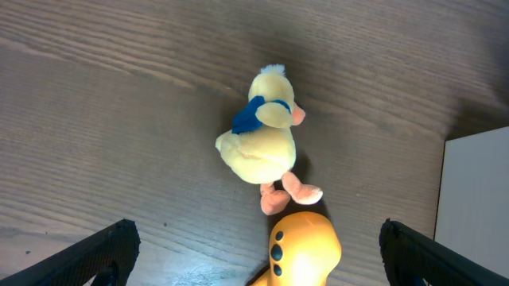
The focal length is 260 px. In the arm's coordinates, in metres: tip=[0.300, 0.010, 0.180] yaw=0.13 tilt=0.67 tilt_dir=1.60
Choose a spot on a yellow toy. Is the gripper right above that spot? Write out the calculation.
Yellow toy: at (305, 253)
Where the gripper would land: (240, 211)
Error right in the picture: about 0.053 m
Error up in the picture: about -0.032 m
Picture right, in the arm's axes = (cos(yaw), sin(yaw)) = (cos(0.13), sin(0.13)) = (0.992, 0.130)
Picture up, in the arm's axes = (-sin(yaw), cos(yaw)) = (-0.130, 0.992)
Move = error right * picture right + error up * picture up = 0.053 * (0.992, 0.130) + (-0.032) * (-0.130, 0.992) = (0.057, -0.025) m
New position = tip + move = (0.300, 0.010) + (0.057, -0.025) = (0.357, -0.015) m
Length of the move = sqrt(0.057^2 + (-0.025)^2) = 0.062 m
Lined up (within 0.02 m)? 0.062 >= 0.02, so no
